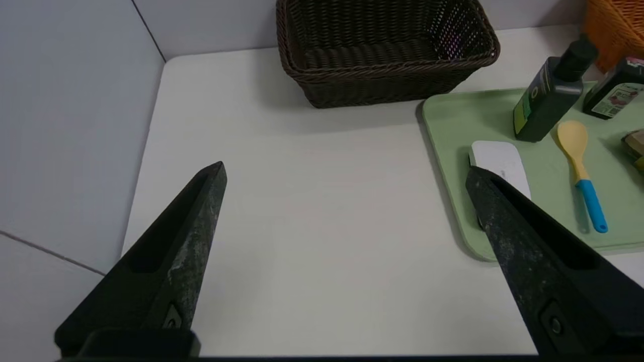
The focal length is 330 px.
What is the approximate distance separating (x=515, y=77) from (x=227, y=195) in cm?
49.1

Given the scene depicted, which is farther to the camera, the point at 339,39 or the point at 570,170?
the point at 339,39

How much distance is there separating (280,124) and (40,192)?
30.0cm

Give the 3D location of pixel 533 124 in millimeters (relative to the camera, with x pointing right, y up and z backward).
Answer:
(284, 79, -432)

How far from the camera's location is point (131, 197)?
44.3 centimetres

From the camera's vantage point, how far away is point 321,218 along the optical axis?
0.41 meters

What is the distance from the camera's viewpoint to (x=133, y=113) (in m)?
0.47

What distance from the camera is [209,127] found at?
0.50 meters

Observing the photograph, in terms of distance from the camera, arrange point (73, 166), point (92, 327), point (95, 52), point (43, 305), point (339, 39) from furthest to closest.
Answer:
point (339, 39)
point (95, 52)
point (73, 166)
point (43, 305)
point (92, 327)

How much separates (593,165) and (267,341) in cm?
47.6

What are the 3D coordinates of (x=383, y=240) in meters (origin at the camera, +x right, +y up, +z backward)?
(0.076, -0.070, -0.397)

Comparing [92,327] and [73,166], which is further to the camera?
[73,166]

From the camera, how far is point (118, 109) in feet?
1.43

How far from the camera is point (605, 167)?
0.43m

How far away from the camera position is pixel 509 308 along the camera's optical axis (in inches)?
13.77

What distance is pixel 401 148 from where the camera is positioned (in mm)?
466

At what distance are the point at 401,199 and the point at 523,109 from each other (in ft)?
0.71

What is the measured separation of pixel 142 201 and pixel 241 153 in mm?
149

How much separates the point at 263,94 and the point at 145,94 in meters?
0.19

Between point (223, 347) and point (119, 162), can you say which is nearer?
point (223, 347)

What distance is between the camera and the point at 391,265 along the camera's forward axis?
1.247ft

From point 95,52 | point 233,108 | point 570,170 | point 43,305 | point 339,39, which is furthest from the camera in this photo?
point 339,39

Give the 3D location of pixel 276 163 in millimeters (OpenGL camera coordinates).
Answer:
(-63, 29, -463)
